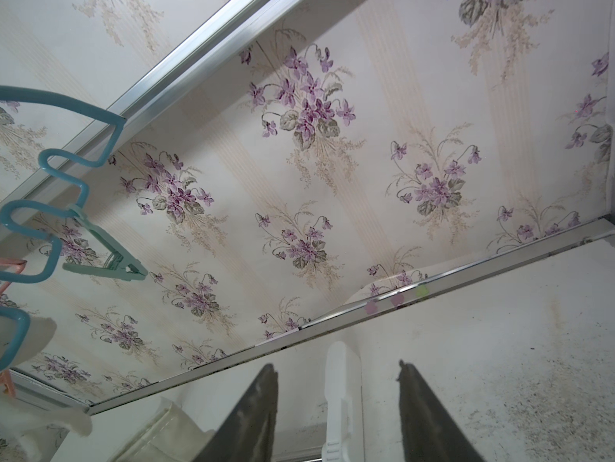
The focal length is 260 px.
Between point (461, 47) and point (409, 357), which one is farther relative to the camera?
point (409, 357)

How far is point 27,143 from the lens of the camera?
1.318 feet

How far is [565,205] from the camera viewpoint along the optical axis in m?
0.351

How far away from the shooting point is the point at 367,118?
13.11 inches

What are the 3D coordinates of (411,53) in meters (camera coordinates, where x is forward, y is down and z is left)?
(0.286, -0.188, -0.120)

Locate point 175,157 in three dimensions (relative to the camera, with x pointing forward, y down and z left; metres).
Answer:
(0.395, -0.098, 0.185)

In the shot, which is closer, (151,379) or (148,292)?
(148,292)

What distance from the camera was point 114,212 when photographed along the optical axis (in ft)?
1.496

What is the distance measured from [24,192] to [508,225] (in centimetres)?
68.9

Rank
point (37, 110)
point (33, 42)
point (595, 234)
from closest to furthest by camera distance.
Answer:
point (595, 234) < point (33, 42) < point (37, 110)

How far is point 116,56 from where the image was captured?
0.331m

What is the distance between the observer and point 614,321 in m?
0.234

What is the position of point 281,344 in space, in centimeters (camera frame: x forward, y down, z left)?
(48.9, 19.4, 4.4)

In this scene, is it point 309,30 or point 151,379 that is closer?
point 309,30

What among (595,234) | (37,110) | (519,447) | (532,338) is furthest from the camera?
(37,110)

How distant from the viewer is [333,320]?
0.457 meters

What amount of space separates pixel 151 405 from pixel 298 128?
0.606 m

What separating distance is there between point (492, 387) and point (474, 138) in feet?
0.915

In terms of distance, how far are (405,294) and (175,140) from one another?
400mm

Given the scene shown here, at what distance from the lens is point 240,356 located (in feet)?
1.744

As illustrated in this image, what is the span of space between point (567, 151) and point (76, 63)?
2.054 ft

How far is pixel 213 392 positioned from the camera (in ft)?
1.642

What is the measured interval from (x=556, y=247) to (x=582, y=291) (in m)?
0.074
